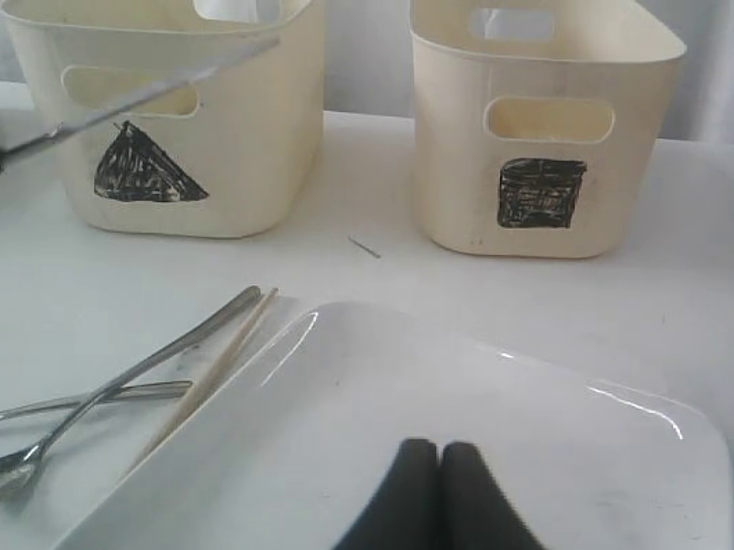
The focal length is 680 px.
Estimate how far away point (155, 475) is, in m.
0.311
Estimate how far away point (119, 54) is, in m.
0.420
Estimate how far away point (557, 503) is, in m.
0.322
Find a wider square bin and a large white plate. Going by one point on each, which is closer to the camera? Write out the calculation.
Wider square bin: pixel (521, 100), depth ~ 43.3 cm
Large white plate: pixel (616, 477), depth ~ 33.5 cm
Comparison: 33.5 < 43.3
Closer: large white plate
